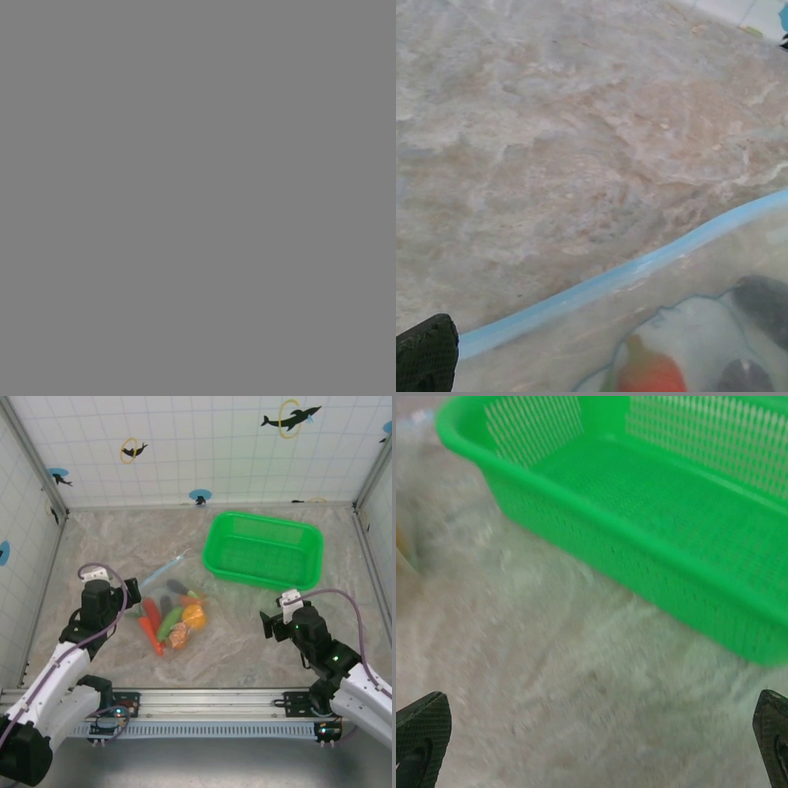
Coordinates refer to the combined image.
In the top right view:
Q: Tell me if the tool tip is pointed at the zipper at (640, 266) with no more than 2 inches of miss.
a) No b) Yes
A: a
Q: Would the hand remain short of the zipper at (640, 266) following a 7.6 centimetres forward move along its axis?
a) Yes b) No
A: a
